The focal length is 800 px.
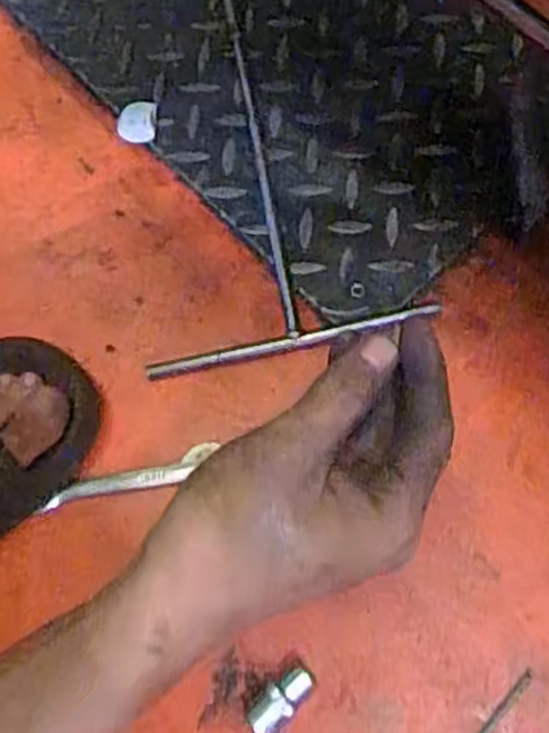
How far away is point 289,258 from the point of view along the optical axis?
1.835ft

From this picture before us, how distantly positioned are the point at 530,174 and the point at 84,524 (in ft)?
1.26

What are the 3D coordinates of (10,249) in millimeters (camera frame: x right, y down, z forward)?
(-186, -85, 588)

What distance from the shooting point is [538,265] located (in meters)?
0.53

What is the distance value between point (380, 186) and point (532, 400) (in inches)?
7.30

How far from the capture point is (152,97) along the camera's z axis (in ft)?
2.01

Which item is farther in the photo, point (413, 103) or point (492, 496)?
point (413, 103)

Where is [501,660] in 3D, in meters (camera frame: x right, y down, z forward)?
(0.131, 0.165, 0.471)

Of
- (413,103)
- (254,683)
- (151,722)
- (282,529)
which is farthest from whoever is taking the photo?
(413,103)

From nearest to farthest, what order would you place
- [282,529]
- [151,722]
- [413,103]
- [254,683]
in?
[282,529] < [254,683] < [151,722] < [413,103]

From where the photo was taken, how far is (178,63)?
619 millimetres

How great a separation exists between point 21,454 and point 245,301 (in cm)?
16.8

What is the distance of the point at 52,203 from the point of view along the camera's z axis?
59.5 centimetres

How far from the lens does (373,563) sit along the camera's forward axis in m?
0.29

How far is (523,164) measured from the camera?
55.8cm

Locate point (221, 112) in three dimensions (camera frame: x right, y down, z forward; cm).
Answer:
(-4.2, -19.4, 60.0)

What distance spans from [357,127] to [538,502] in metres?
0.30

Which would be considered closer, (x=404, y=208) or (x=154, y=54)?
(x=404, y=208)

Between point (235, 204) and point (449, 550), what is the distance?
0.908 feet

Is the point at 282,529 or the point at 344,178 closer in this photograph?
the point at 282,529

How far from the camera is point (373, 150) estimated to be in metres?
0.57

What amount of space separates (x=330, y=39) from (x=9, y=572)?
0.44 meters

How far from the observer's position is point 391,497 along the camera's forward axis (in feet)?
0.94
